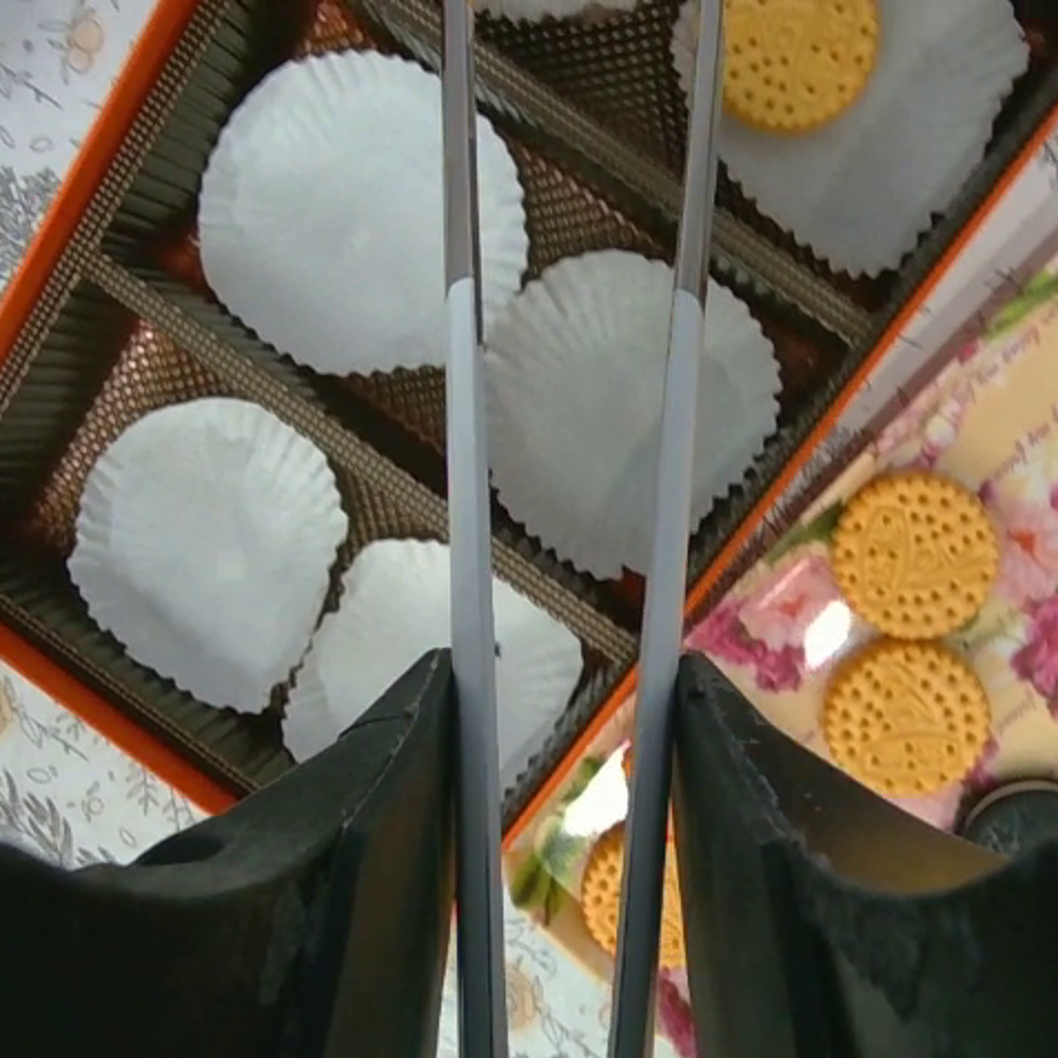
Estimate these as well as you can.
which way must the cookie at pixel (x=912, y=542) travel sideways to end up centred in the photo?
a) right b) left
Answer:
b
From this view, does the cookie appear narrower than 3 cm?
a) Yes b) No
Answer:
b
